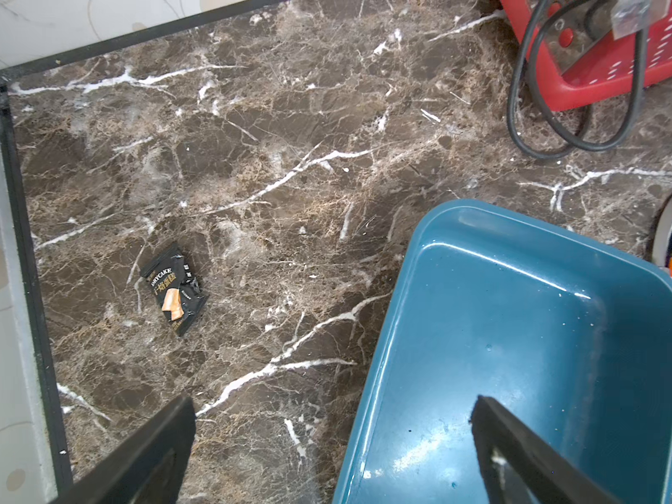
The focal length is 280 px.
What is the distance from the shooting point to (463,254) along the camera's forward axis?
30.9 cm

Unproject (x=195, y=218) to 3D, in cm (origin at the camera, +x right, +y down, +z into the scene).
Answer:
(-15.8, -3.6, 31.5)

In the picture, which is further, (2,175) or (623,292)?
(2,175)

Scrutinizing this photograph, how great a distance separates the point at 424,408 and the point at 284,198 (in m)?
0.26

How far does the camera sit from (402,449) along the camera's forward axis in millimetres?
283

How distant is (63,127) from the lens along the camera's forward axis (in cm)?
32.7

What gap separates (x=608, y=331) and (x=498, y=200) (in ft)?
0.55

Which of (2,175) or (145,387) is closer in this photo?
(145,387)

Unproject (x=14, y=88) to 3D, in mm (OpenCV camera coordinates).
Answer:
(-384, -183, 333)

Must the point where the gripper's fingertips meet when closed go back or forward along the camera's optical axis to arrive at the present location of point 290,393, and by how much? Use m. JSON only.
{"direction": "forward", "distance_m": 0.199}

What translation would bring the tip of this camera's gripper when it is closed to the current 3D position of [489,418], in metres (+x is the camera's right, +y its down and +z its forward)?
(0.047, -0.003, -0.010)

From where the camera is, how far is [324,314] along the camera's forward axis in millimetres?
304

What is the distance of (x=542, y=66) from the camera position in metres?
0.30

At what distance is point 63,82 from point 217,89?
18.6cm

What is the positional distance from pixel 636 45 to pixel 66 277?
1.841 ft

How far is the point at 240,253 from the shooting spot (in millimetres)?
311

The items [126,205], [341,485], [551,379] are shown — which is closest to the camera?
[341,485]

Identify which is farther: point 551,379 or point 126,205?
point 126,205

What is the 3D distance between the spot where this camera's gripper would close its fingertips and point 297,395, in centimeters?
22.1

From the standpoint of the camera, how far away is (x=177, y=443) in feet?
0.27

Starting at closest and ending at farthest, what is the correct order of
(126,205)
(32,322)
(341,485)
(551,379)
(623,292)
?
(341,485) < (623,292) < (551,379) < (126,205) < (32,322)

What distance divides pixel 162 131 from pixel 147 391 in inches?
10.68

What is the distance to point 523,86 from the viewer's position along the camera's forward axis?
34.0cm

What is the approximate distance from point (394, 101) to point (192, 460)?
42.9 cm

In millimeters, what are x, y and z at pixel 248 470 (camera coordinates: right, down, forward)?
(-89, 207, 285)

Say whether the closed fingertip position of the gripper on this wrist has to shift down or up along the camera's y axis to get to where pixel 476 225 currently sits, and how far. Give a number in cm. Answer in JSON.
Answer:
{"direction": "up", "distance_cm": 7.4}

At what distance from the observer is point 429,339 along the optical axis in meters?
0.30
